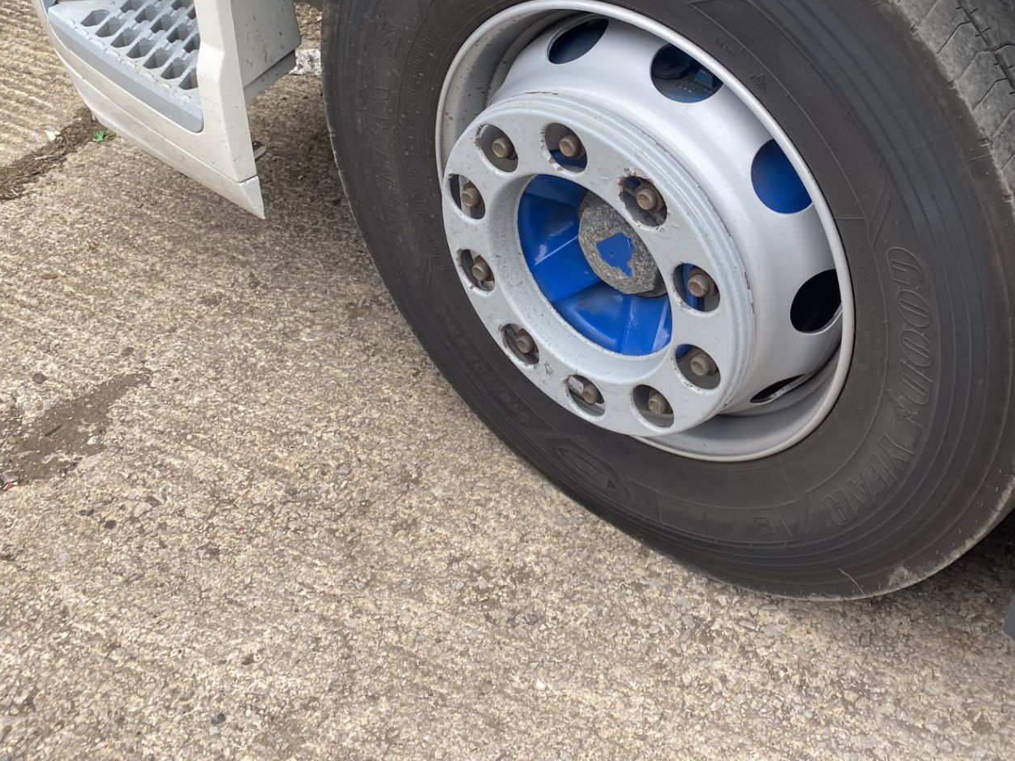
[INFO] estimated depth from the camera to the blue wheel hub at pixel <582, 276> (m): 1.79
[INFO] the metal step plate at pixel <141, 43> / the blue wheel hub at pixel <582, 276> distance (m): 0.81
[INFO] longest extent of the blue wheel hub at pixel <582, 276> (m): 0.25
